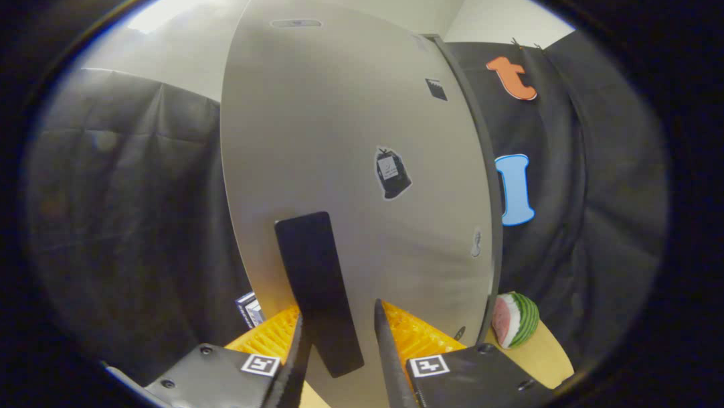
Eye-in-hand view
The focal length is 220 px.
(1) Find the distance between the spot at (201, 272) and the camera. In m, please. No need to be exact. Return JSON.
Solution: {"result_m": 0.59}
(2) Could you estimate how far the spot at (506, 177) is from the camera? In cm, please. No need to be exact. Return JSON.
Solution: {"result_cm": 71}
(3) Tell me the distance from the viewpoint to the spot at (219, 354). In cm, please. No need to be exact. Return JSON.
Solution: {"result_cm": 6}
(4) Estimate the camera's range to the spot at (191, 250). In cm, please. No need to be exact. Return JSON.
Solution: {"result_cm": 59}
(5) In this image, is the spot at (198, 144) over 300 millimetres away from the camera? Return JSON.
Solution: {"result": true}
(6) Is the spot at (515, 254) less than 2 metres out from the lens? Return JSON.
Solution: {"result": true}
